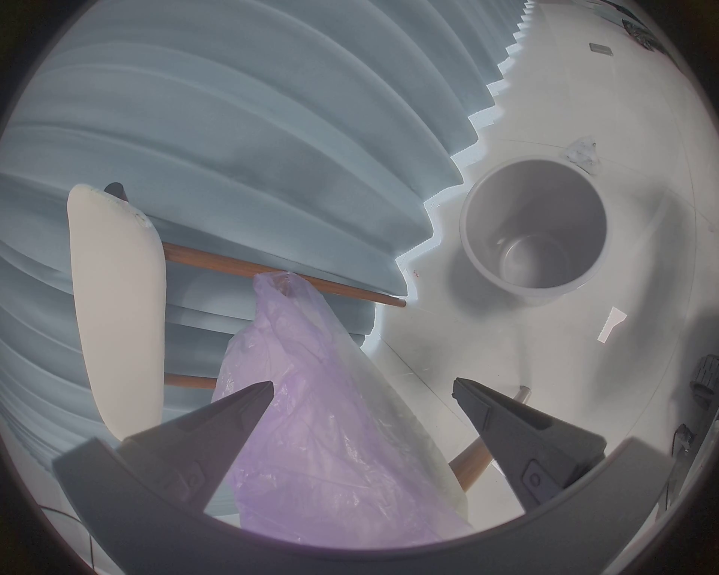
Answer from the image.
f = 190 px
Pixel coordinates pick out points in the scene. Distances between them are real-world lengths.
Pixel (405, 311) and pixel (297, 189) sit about 47.1 cm from each other.
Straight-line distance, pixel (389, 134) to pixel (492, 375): 61.7 cm.
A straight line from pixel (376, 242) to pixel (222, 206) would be 37.5 cm long.
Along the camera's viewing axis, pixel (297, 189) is 36.3 cm out.
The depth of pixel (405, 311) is 62.2 cm.
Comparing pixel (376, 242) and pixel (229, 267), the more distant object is pixel (376, 242).
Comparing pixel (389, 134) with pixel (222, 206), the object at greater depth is pixel (389, 134).
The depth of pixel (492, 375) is 38.6 cm.
